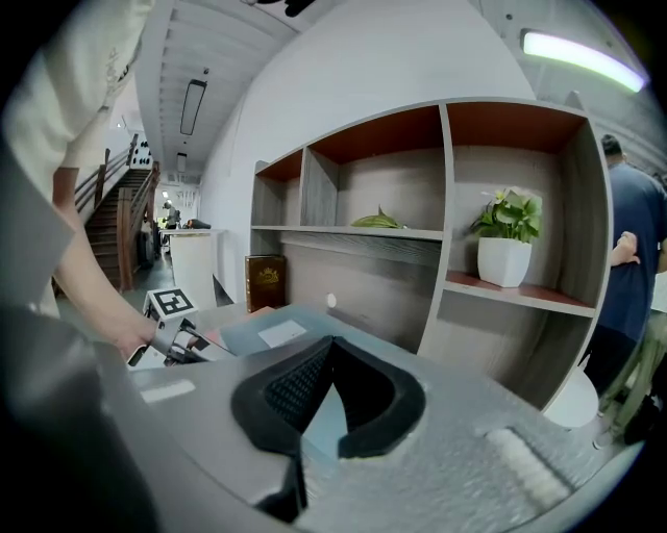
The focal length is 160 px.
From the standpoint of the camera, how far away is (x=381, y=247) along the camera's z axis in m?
0.361

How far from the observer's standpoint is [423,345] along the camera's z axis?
0.205 meters

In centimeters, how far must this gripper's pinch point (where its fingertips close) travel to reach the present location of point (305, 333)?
23.1

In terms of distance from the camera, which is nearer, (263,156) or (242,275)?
(263,156)

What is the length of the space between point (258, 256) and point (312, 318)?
0.343 meters

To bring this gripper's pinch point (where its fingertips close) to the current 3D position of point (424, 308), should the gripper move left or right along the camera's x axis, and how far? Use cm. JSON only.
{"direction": "right", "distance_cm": 21.5}

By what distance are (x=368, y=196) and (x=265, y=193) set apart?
419mm

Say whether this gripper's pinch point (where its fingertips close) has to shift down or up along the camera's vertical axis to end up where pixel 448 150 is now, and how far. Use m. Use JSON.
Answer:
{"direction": "up", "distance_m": 0.205}

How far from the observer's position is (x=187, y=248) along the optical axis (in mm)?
819

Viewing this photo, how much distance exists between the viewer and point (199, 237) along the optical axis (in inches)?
34.28

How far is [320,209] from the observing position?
0.408m

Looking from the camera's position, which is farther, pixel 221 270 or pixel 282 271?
pixel 221 270

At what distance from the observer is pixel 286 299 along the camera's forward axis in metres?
0.678

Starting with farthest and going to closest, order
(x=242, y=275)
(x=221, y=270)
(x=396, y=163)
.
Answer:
(x=221, y=270) > (x=242, y=275) > (x=396, y=163)

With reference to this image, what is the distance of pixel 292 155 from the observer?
0.381 m

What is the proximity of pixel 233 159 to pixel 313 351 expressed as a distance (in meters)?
1.755

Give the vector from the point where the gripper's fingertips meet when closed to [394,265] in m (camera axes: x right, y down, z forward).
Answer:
(0.153, -0.042, 0.255)

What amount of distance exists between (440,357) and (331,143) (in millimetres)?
564

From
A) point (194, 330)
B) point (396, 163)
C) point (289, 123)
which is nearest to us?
point (194, 330)

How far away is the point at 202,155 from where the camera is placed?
2.693m

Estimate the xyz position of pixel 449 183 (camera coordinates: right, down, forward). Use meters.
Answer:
(0.154, -0.103, 0.168)

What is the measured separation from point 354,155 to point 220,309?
733mm

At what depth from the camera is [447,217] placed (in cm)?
17.6

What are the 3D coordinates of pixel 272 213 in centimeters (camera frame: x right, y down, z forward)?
(-25.2, -19.6, 61.3)

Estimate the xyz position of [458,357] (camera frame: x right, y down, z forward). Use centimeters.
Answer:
(28.2, 21.9, 26.8)

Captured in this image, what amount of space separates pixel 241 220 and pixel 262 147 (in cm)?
51.7

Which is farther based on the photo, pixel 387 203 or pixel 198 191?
pixel 198 191
